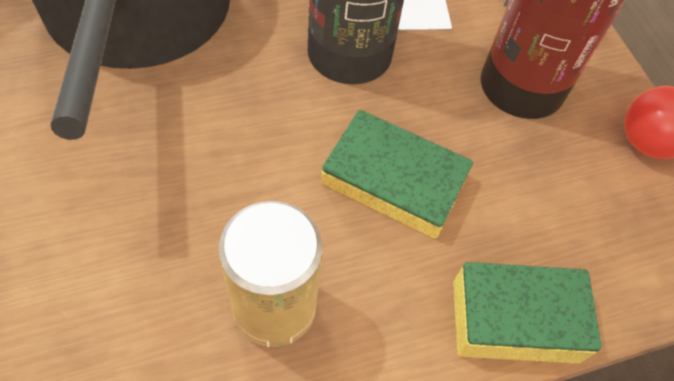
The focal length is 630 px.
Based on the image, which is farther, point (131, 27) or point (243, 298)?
point (131, 27)

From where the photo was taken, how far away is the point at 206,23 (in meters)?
0.625

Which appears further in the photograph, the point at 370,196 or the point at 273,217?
the point at 370,196

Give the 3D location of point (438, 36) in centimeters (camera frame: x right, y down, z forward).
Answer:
(10.7, -16.3, 67.0)

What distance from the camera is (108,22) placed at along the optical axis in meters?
0.499

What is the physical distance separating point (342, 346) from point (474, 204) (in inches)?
6.99

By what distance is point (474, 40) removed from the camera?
0.672 m

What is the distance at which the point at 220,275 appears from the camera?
521 mm

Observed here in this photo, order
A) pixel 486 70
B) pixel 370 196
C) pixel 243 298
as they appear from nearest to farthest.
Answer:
pixel 243 298, pixel 370 196, pixel 486 70

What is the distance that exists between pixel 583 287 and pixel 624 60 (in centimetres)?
30.0

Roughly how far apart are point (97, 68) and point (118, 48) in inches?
5.72

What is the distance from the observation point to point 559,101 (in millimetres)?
610

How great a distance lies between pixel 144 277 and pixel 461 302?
0.255 m

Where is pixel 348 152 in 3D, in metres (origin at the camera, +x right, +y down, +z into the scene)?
(0.010, -0.034, 0.556)

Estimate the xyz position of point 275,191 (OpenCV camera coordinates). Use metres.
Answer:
(-0.055, 0.001, 0.563)

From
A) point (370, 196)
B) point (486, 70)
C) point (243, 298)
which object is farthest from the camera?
point (486, 70)

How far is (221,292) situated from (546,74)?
341 millimetres

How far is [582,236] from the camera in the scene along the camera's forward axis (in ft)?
1.841

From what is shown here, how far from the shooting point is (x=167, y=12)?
57.5 cm

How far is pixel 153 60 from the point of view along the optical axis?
61.9 centimetres

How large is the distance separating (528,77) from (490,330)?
24.0 centimetres

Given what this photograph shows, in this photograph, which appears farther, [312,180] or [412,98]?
[412,98]

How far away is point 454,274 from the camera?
1.755 ft
